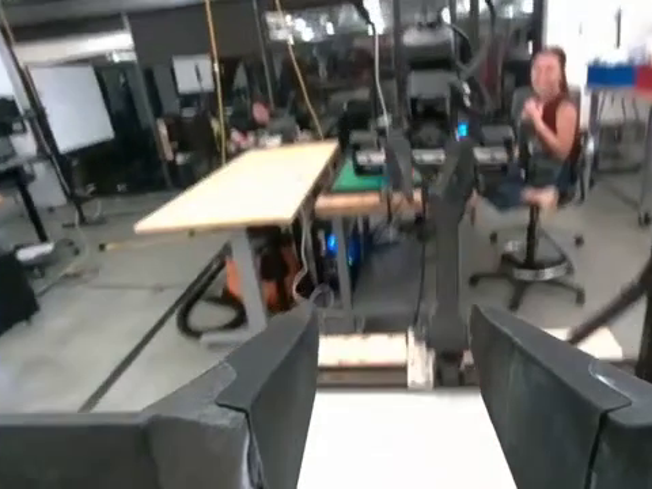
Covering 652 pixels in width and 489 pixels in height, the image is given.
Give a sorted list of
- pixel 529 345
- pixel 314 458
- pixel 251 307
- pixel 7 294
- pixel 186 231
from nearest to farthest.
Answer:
pixel 529 345, pixel 314 458, pixel 186 231, pixel 251 307, pixel 7 294

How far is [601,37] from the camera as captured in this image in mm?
3866

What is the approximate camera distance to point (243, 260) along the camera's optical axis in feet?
8.128

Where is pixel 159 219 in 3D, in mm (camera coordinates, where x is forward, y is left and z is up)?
(2191, 805, 121)

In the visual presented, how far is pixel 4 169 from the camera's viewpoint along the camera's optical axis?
3570mm

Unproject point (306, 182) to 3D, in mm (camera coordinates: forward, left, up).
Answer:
(2597, 110, 361)

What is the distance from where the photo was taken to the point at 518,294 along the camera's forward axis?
2782 millimetres

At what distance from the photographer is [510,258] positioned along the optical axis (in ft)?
10.350

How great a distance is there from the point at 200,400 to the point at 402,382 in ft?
2.951

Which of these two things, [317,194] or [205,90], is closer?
[317,194]

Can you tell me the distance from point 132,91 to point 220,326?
10.264ft

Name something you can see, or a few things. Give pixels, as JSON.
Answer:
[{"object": "seated person", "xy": [550, 116]}]

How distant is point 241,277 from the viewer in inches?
99.73

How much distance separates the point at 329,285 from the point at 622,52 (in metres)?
3.411

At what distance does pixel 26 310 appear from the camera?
135.22 inches

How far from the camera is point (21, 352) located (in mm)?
2938

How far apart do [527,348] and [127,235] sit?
5.330m

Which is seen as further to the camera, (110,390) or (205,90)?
(205,90)
